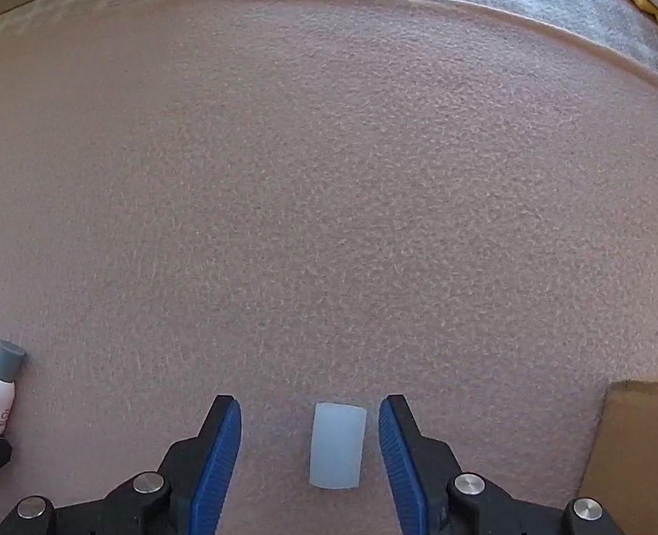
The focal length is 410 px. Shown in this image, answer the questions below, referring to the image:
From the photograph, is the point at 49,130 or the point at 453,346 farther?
the point at 49,130

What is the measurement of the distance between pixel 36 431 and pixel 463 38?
0.29m

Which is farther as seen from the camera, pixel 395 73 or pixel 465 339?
pixel 395 73

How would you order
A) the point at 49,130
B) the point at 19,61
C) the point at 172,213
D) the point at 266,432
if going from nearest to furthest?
1. the point at 266,432
2. the point at 172,213
3. the point at 49,130
4. the point at 19,61

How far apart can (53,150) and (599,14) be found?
0.35m

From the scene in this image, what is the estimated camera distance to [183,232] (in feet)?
0.54

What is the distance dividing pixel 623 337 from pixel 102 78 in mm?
302

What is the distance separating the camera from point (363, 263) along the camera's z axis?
0.16m

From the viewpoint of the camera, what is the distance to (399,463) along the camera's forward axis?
90 mm

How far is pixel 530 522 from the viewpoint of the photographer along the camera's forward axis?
65 millimetres

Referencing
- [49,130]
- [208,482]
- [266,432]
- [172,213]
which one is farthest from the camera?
[49,130]

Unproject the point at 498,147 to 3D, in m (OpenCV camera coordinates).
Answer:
(0.075, -0.054, 0.164)

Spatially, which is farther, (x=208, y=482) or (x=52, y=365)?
(x=52, y=365)

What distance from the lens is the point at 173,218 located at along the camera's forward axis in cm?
16.8

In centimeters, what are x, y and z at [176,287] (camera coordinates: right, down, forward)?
(-6.3, 0.8, 16.0)

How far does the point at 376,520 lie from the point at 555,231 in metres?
0.14

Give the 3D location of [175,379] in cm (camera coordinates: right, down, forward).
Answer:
(-6.2, 4.5, 15.1)

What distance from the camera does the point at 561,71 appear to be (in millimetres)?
173

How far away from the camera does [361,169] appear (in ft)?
0.54

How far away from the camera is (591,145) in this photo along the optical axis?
0.532ft

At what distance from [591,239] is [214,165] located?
17.0cm

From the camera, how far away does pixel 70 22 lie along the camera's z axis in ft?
0.72

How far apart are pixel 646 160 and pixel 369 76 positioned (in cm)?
15.0
